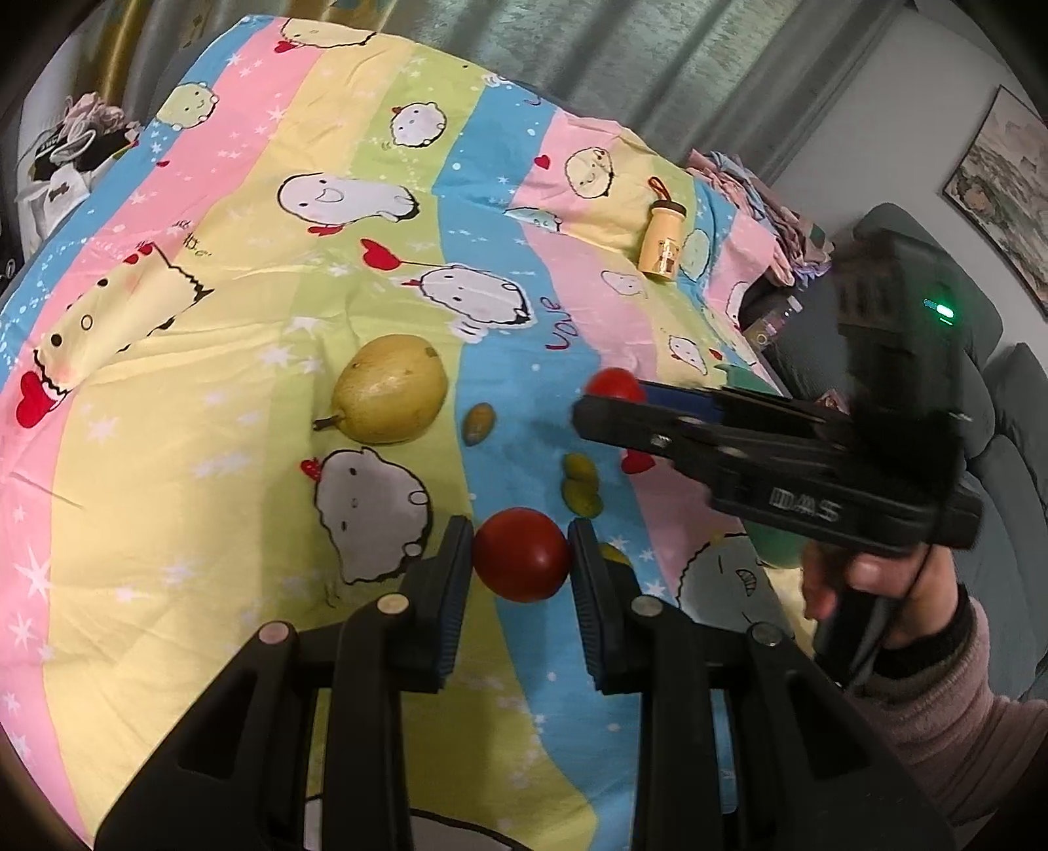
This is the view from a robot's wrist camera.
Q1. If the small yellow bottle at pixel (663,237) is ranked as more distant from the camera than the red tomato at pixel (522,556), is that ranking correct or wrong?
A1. correct

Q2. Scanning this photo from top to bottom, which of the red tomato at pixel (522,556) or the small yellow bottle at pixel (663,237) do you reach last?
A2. the red tomato

